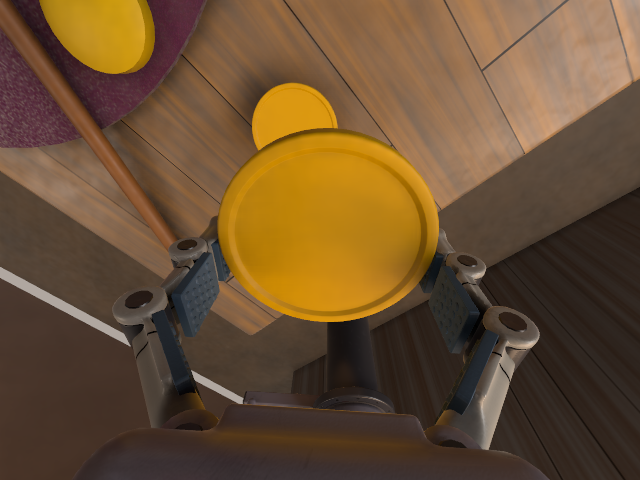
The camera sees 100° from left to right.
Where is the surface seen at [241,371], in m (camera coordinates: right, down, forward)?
(-0.595, 0.996, 2.038)

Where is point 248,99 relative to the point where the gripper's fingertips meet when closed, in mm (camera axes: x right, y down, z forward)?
(-105, -203, 243)

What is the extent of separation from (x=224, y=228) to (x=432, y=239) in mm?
87

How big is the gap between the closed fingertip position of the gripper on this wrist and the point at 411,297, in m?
1.565

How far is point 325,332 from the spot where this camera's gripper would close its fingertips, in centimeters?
173.5

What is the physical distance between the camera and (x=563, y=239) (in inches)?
49.59

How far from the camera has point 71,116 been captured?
36.4cm

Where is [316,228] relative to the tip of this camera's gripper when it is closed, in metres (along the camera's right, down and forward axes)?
(-0.005, -0.007, -0.027)

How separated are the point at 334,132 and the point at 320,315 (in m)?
0.089

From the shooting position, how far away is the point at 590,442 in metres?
0.806

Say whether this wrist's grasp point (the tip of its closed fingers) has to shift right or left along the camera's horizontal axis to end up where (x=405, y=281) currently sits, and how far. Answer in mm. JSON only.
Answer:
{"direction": "right", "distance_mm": 37}

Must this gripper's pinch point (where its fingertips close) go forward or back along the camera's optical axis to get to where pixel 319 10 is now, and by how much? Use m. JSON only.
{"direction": "forward", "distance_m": 0.189}

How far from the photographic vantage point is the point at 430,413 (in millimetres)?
1166

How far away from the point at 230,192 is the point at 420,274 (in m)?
0.089

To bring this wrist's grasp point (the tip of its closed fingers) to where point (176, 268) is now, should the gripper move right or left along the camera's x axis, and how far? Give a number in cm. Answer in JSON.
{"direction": "left", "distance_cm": 5.8}

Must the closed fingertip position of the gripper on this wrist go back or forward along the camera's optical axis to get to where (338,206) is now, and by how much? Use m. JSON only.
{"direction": "back", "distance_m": 0.032}

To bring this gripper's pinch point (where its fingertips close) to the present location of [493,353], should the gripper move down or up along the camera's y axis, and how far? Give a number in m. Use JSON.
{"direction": "down", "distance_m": 0.030}

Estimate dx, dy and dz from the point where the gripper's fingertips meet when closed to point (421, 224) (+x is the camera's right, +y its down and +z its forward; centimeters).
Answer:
(3.8, -0.9, -3.0)

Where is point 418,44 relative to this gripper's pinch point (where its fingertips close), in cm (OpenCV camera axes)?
(12.2, -25.1, 20.2)

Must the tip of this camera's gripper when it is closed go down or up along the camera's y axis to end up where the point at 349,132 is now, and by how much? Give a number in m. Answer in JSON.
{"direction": "up", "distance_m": 0.040}
